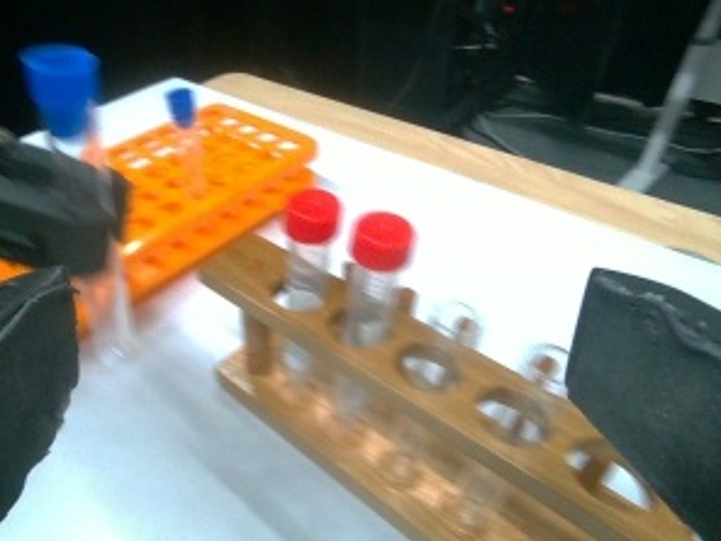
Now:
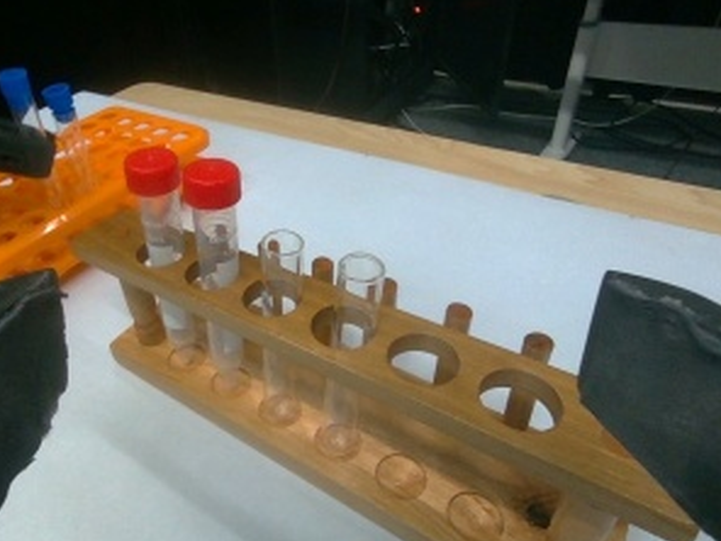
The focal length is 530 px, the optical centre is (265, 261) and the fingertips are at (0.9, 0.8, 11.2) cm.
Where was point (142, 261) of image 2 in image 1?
[274, 299]
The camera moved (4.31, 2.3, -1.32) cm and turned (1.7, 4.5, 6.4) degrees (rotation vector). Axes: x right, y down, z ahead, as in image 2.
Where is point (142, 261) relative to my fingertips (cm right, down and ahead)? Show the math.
Same point in image 1: (274, 299)
Lens distortion: small
Without the rotation = (274, 299) rotated by (-1.7, -4.5, -6.4) degrees = (237, 316)
Parallax in x = 237 − 142 = 95 px
Pixels from centre = 237 − 265 = -28 px
Depth = (focal length × move right − pixels from centre × move ahead) ÷ parallax = (530 × 4.31 − (-28) × (-1.32)) ÷ 95 = (2284.3 − 36.96) ÷ 95 = 2247.34 ÷ 95 = 23.7 cm
Right of the camera = (x − centre x) × depth ÷ focal length = (142 − 265) × 23.7 ÷ 530 = -5.5 cm
Down from the camera = (y − centre y) × depth ÷ focal length = (261 − 261) × 23.7 ÷ 530 = 0.0 cm
From the fingertips = (right, down, depth) − fingertips = (-5.5, 0.0, 23.7) − (0.9, 0.8, 11.2) = (-6.4, -0.8, 12.5) cm
Between the fingers? no
